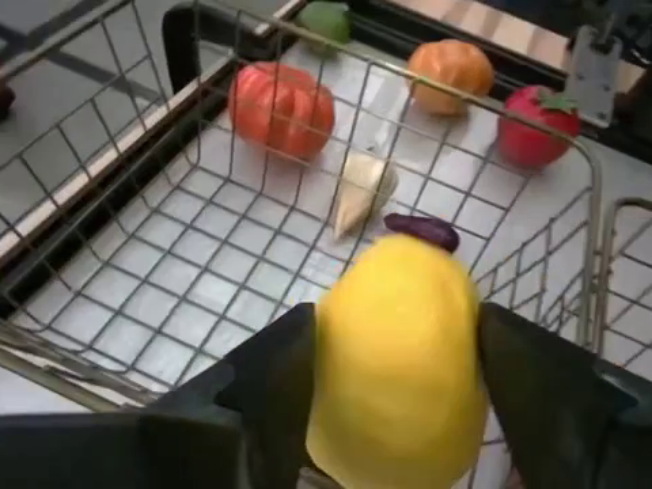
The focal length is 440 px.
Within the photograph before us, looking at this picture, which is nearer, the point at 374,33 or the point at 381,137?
the point at 381,137

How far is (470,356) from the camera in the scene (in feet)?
0.32

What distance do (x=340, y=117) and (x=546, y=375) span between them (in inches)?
14.44

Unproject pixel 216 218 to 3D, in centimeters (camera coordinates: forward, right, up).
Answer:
(33.2, -8.0, 2.0)

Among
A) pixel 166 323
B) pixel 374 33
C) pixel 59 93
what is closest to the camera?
pixel 166 323

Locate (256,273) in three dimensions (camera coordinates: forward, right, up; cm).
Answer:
(30.9, -4.8, -2.0)

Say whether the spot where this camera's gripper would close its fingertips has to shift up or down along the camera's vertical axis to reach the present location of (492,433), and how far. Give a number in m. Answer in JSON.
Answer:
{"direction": "down", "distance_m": 0.097}

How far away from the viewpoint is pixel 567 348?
0.246ft

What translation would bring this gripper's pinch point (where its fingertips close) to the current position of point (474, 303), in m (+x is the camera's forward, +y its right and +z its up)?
(0.000, 0.020, 0.005)

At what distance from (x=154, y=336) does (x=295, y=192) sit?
0.15 meters

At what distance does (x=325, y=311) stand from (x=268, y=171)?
0.878 ft

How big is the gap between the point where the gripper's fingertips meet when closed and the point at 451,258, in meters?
0.02

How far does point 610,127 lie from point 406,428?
1.539 ft

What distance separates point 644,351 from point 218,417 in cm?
34.3

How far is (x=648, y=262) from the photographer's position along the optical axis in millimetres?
357

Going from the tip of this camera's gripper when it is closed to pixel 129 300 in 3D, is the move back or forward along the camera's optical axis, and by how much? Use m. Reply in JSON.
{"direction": "forward", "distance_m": 0.182}

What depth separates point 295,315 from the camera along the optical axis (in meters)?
0.10

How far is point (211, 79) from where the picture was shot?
39.7 cm

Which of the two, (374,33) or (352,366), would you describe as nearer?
(352,366)

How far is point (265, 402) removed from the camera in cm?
6.5

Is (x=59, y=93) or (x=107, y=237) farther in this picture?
(x=59, y=93)

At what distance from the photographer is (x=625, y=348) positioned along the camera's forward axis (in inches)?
12.03

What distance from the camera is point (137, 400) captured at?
0.578ft

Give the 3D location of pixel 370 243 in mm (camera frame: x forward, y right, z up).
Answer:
(333, 34, 0)

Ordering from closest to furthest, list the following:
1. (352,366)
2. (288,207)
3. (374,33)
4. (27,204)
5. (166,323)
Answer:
(352,366) → (166,323) → (288,207) → (374,33) → (27,204)

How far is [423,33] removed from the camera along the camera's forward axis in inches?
19.38

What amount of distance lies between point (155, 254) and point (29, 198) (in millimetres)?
1278
